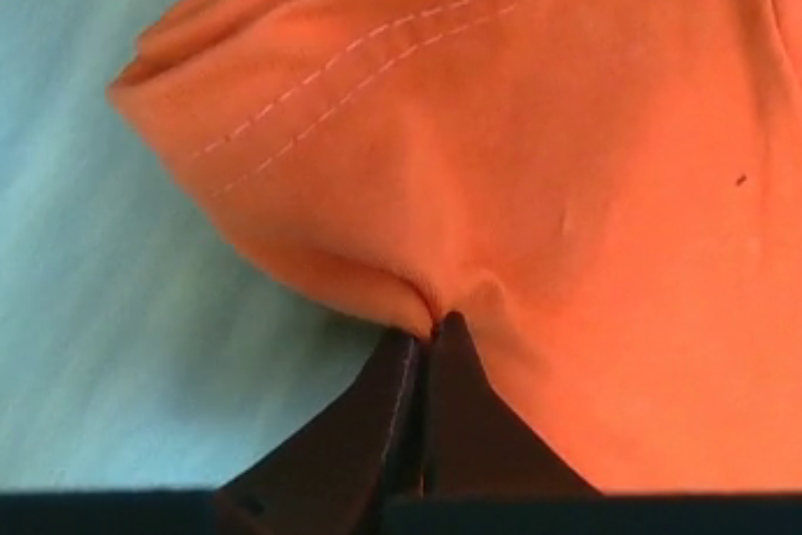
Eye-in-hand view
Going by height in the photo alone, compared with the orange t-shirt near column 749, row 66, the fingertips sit lower.
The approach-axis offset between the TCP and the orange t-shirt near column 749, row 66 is 3.6 centimetres.
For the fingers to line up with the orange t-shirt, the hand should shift 5.4 centimetres right.
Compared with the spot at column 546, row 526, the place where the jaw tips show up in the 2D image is higher.
